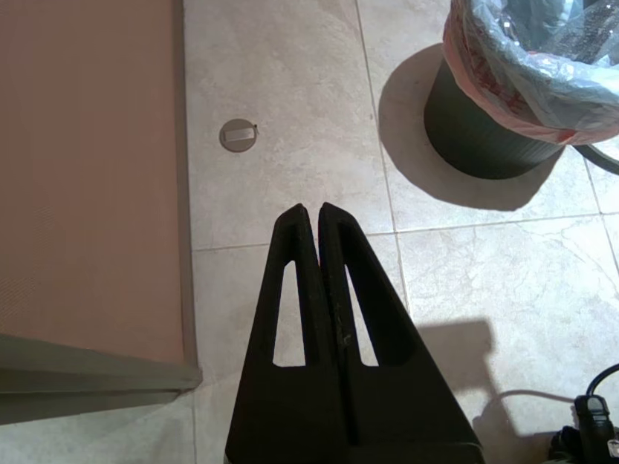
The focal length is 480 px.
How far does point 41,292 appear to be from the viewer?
252mm

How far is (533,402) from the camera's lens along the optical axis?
66.2 cm

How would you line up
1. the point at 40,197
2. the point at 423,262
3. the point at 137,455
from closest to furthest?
1. the point at 40,197
2. the point at 137,455
3. the point at 423,262

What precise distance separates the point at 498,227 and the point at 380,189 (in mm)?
182

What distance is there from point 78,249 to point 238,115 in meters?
0.53

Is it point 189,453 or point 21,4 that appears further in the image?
point 189,453

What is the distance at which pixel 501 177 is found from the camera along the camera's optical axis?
0.76m

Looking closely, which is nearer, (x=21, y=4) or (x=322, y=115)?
(x=21, y=4)

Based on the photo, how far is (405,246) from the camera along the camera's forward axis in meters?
0.73

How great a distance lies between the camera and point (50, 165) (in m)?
0.28

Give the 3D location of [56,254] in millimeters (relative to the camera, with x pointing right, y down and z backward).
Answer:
(-149, 13, -274)

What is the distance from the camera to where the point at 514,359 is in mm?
678

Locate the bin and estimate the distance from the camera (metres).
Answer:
[482,144], 0.668 metres

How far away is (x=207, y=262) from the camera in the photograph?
692 mm

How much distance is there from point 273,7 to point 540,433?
2.617 ft

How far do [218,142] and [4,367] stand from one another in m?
0.60

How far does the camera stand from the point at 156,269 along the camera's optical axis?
49.6 centimetres

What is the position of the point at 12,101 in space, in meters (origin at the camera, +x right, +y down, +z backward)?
(-0.154, -0.068, -0.240)
